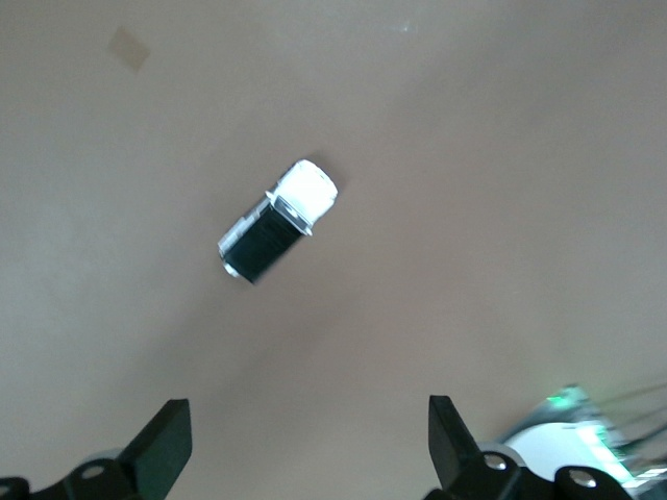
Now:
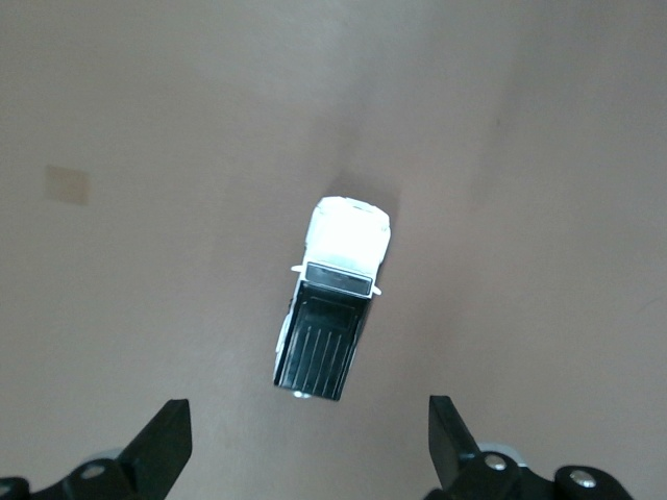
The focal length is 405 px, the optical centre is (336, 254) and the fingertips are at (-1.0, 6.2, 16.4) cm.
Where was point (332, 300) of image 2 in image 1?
[283, 225]
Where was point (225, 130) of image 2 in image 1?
[263, 81]
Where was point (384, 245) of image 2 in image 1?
[326, 208]
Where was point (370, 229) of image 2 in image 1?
[323, 194]
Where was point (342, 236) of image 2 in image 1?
[305, 189]
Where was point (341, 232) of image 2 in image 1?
[305, 187]
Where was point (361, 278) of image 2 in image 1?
[304, 220]
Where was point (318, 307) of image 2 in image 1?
[272, 224]
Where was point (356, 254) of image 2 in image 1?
[308, 204]
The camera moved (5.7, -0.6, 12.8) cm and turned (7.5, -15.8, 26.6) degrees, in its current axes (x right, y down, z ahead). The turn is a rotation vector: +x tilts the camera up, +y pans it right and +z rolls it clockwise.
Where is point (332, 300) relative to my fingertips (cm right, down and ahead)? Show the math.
In image 1: (283, 225)
Lens distortion: small
Corrected for the turn = (283, 225) rotated by (-7.5, 15.8, -26.6) degrees = (396, 278)
Shift in x = 396 - 332 = 64 px
Pixels from centre = 396 - 336 = 60 px
Depth = (focal length * move right - pixels from centre * move ahead) / shift = (405 * 5.7 - 60 * 12.8) / 64 = (2308.5 - 768) / 64 = 1540.5 / 64 = 24.1 cm
Right of the camera = (x - centre x) * depth / focal length = (332 - 336) * 24.1 / 405 = -0.2 cm
Down from the camera = (y - centre y) * depth / focal length = (300 - 254) * 24.1 / 405 = 2.7 cm
From the fingertips = (right, down, depth) - fingertips = (-0.2, 2.7, 24.1) - (-1.0, 6.2, 16.4) = (0.8, -3.5, 7.7) cm
Is that point where the fingertips would close? no
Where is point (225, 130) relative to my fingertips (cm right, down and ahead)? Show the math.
In image 1: (263, 81)
Lens distortion: small
Corrected for the turn = (263, 81) rotated by (-7.5, 15.8, -26.6) degrees = (319, 166)
Shift in x = 319 - 225 = 94 px
Pixels from centre = 319 - 336 = -17 px
Depth = (focal length * move right - pixels from centre * move ahead) / shift = (405 * 5.7 - (-17) * 12.8) / 94 = (2308.5 - (-217.6)) / 94 = 2526.1 / 94 = 26.9 cm
Right of the camera = (x - centre x) * depth / focal length = (225 - 336) * 26.9 / 405 = -7.4 cm
Down from the camera = (y - centre y) * depth / focal length = (130 - 254) * 26.9 / 405 = -8.2 cm
From the fingertips = (right, down, depth) - fingertips = (-7.4, -8.2, 26.9) - (-1.0, 6.2, 16.4) = (-6.4, -14.4, 10.5) cm
Is that point where the fingertips would close? no
